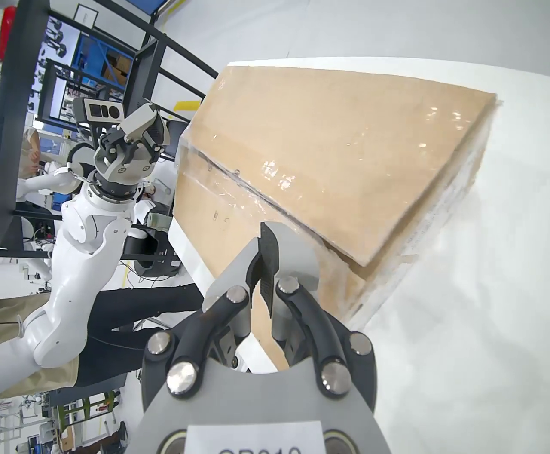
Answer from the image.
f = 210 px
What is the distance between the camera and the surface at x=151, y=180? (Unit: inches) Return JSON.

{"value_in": 85.3}

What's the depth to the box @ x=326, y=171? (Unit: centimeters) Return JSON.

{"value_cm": 15.3}

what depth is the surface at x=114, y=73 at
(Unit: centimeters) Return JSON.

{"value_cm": 318.8}

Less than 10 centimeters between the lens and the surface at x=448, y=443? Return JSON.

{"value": false}

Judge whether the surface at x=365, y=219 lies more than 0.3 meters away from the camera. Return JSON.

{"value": false}

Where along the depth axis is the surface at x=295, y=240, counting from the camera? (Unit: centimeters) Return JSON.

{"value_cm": 10.3}

